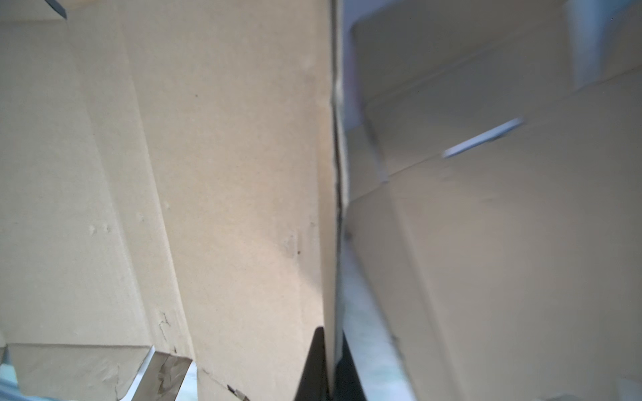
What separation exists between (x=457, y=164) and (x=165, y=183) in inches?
8.67

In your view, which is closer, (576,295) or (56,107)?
(56,107)

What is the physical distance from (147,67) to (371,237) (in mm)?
190

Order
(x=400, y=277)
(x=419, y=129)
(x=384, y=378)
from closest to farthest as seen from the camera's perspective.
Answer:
(x=419, y=129) → (x=400, y=277) → (x=384, y=378)

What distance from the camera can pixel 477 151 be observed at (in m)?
0.182

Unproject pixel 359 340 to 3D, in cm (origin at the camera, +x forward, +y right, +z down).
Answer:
(22.7, 3.3, 12.2)

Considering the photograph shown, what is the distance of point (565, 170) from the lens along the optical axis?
0.184m

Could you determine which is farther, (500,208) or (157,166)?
(500,208)

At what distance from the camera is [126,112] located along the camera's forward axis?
15.0 cm

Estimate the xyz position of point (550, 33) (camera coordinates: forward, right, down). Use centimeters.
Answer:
(16.2, 16.0, -11.9)

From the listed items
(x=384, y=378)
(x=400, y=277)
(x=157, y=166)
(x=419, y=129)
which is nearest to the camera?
(x=157, y=166)

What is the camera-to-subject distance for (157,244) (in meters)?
0.174

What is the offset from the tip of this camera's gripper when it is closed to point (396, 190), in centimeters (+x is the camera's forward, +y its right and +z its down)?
(9.6, 6.0, -6.5)

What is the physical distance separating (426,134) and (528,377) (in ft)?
0.854

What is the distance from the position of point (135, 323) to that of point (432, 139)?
0.295 metres

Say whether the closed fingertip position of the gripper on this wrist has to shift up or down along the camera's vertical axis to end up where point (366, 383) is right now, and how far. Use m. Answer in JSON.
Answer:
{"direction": "down", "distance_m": 0.121}

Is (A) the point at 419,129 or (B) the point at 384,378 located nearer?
(A) the point at 419,129

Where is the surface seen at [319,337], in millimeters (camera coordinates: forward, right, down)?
(86, -3, 45)

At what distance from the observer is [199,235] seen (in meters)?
0.156

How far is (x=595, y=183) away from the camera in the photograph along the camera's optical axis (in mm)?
186

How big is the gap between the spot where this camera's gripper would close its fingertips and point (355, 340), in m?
0.154

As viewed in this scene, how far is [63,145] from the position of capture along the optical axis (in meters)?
0.172

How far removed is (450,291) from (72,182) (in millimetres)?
332

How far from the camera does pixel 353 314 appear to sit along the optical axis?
0.220 m

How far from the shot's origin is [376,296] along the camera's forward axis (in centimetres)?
21.4

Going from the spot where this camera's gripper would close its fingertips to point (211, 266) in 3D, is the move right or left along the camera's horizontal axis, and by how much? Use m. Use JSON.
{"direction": "left", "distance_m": 0.080}

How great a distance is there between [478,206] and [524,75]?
0.096 meters
